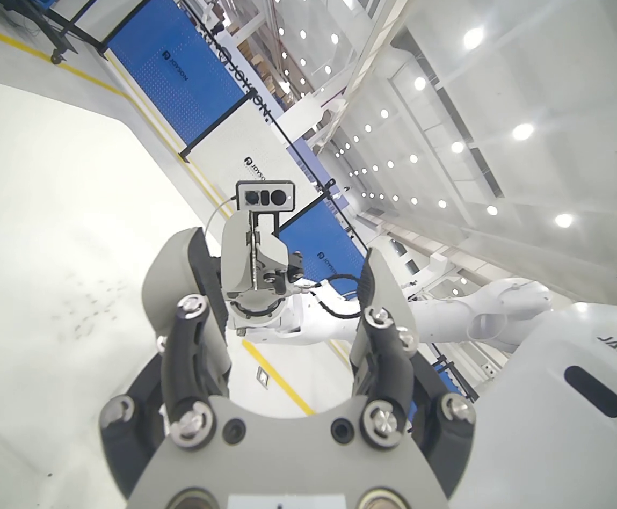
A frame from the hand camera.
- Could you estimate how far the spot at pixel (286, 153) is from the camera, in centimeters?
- I'd estimate 298.1 cm.
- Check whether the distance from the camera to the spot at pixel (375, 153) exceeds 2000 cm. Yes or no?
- no
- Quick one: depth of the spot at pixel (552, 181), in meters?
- About 3.734 m.
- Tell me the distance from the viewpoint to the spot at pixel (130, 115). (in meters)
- The depth is 2.378 m.
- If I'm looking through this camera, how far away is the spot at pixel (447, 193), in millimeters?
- 5756 mm or so.
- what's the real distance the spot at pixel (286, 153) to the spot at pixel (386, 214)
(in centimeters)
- Approximately 481.6 cm.
